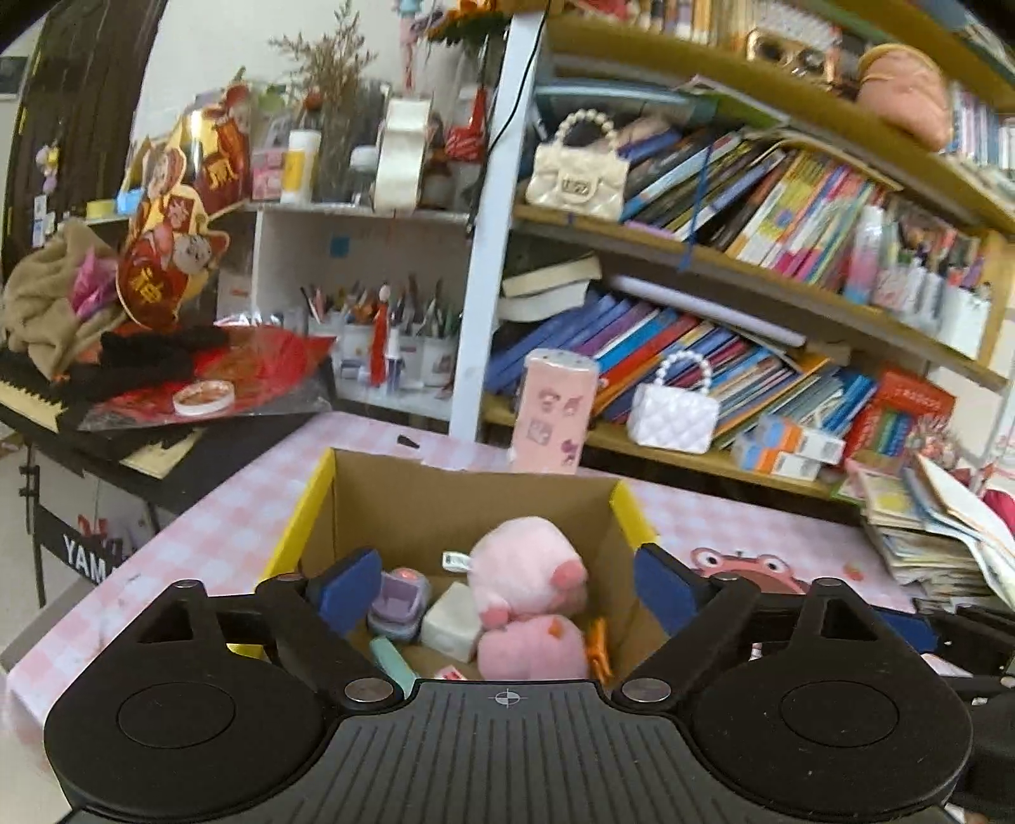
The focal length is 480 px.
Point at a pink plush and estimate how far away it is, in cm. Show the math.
Pixel: (526, 570)
Endpoints: (469, 580), (580, 560)
Apparent size = √((580 − 469)² + (580 − 560)²) = 113 px
Actual size ≈ 7.9 cm
Depth = focal length × actual size / apparent size = 480 × 7.9 / 113 = 33.6 cm
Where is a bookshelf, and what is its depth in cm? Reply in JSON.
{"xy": [597, 47], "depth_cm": 48.7}
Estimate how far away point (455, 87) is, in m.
0.650
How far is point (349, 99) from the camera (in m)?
0.615
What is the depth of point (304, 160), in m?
0.613
